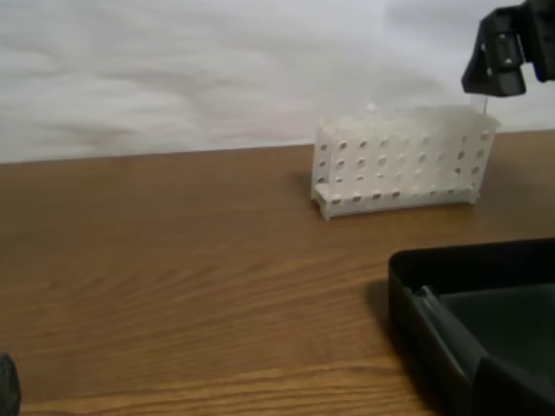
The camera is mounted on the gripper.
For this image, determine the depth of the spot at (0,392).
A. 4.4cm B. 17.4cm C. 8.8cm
C. 8.8cm
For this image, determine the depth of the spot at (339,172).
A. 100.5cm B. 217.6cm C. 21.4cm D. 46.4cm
D. 46.4cm
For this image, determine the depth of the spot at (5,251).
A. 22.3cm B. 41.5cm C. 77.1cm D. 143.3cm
B. 41.5cm
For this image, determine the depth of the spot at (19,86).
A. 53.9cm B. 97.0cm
A. 53.9cm
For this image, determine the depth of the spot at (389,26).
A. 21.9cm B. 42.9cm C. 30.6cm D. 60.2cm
D. 60.2cm
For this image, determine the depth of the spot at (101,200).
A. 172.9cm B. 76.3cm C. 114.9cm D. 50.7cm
D. 50.7cm
